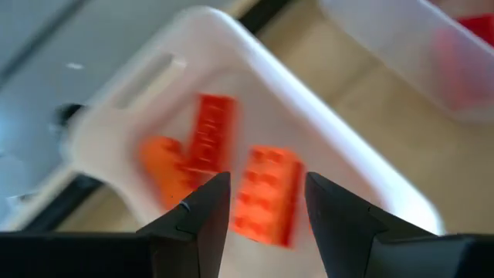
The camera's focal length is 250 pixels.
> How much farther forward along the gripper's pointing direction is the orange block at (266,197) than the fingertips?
1.9 inches
